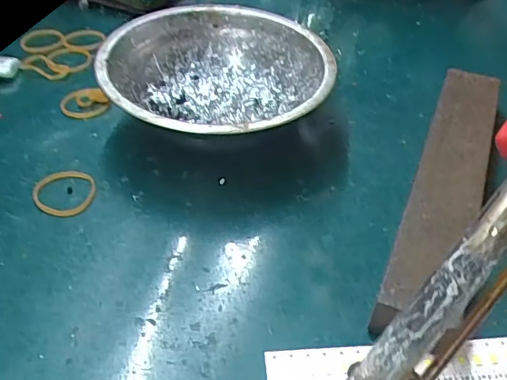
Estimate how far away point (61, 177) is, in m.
0.254
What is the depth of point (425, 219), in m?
0.248
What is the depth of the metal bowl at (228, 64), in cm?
29.2
